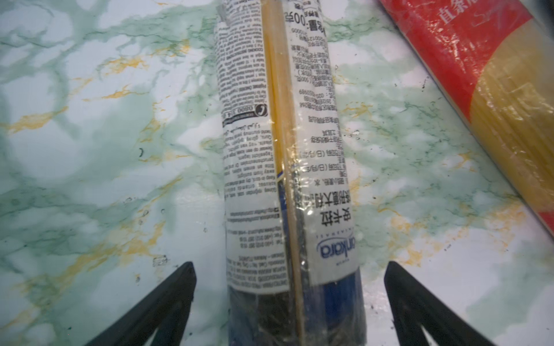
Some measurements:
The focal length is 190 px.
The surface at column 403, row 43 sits 16.6 centimeters from the camera.
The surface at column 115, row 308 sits 11.6 centimeters from the camera.
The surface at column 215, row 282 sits 12.2 centimeters from the camera.
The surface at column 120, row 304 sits 11.6 centimeters from the camera.
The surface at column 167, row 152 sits 13.5 centimeters from the camera.
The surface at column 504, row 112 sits 13.3 centimeters from the camera.
